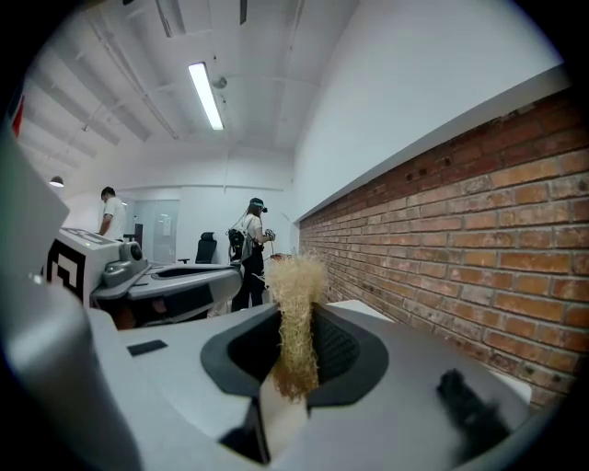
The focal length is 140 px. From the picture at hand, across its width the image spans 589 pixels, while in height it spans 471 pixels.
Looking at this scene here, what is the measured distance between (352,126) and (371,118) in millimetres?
197

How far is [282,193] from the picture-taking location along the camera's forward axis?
289.6 cm

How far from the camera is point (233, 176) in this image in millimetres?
2653

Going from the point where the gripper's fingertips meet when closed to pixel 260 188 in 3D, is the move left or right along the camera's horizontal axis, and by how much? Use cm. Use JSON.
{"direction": "left", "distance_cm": 74.4}

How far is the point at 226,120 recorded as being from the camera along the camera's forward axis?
6.623 feet

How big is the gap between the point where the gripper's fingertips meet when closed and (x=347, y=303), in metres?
0.694

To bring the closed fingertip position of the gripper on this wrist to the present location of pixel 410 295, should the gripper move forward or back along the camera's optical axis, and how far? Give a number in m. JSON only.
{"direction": "forward", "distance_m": 0.376}

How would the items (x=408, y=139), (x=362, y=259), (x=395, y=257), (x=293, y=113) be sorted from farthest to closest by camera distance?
(x=293, y=113) > (x=362, y=259) > (x=395, y=257) > (x=408, y=139)

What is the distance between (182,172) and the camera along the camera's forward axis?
93.83 inches

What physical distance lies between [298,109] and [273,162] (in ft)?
4.179

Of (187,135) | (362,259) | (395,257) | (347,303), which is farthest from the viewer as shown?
(187,135)

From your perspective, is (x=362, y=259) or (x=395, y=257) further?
(x=362, y=259)

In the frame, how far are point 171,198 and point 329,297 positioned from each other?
356.6 cm

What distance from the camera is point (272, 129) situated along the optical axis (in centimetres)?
235.2

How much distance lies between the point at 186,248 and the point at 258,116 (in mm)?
2927

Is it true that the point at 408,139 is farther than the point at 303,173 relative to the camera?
No

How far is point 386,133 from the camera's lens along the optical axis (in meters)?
0.477

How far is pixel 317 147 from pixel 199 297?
5.645 ft

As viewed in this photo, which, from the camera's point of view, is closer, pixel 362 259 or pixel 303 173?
pixel 362 259

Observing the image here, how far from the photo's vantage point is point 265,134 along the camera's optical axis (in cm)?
250.2

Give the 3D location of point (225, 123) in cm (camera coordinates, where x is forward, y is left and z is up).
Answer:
(210.7, 138.2, 217.6)

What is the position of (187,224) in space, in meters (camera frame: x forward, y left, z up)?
(2.432, 2.261, 0.225)

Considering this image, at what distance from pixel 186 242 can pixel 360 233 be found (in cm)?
310.7

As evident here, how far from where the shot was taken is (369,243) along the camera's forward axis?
802 mm

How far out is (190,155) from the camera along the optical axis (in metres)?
2.422

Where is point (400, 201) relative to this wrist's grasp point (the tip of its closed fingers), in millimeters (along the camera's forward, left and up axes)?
(469, -515, 219)

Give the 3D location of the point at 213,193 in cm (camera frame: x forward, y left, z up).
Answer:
(257.6, 172.0, 85.9)
